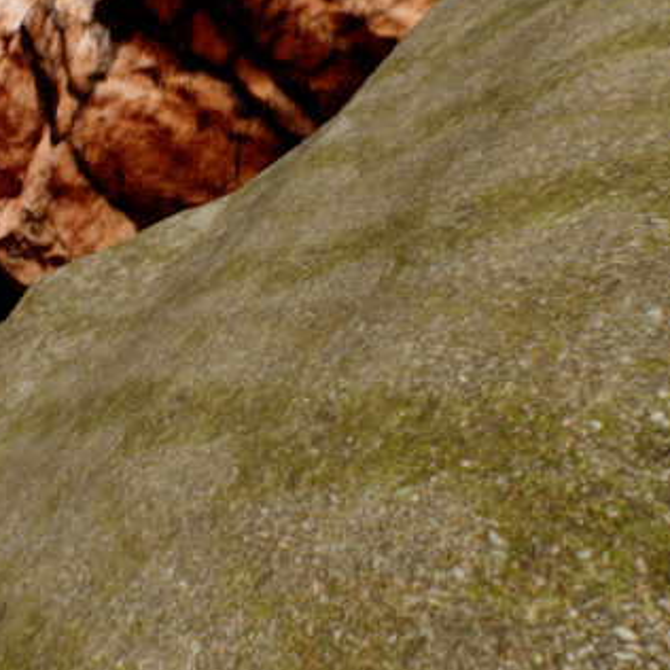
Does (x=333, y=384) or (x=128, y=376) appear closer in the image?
(x=333, y=384)

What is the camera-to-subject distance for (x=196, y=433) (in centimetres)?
779

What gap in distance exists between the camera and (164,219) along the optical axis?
74.3 ft

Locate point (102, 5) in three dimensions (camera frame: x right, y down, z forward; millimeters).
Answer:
(-7663, -10944, 20578)

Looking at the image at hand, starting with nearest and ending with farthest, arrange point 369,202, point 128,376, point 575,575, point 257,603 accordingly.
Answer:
point 575,575 → point 257,603 → point 369,202 → point 128,376

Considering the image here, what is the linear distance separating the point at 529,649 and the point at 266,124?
1925 cm

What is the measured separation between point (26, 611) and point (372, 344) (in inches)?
177

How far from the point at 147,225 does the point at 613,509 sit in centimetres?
2086

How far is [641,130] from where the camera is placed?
23.6 feet

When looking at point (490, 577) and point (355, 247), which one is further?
point (355, 247)

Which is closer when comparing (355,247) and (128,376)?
(355,247)

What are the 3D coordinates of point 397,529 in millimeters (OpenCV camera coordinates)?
(372, 1255, 4780)

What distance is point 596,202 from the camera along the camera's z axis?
655 centimetres

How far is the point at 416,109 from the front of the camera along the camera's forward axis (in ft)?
41.1

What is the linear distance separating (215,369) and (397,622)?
17.5 ft

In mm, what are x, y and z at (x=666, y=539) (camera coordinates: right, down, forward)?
(1580, 971, 3763)

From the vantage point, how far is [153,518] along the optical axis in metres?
6.81

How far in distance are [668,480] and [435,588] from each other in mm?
1384

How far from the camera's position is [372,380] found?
6472 mm

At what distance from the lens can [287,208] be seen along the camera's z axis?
12.7m

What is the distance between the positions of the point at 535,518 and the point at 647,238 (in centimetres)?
270

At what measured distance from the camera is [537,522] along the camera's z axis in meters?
4.24

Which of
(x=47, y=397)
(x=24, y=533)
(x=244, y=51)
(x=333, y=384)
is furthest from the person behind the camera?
(x=244, y=51)
